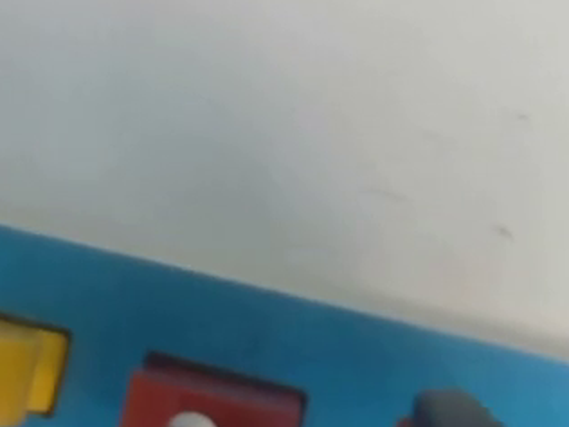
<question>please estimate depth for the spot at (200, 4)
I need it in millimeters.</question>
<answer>176</answer>
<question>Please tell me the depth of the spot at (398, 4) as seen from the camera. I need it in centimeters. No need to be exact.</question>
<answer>17</answer>
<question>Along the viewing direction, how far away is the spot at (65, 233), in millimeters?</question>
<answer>175</answer>
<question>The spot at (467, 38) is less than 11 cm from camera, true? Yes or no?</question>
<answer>no</answer>
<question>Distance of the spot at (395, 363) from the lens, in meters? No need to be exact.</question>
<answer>0.17</answer>
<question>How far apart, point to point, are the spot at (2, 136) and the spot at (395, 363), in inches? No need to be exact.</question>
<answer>3</answer>
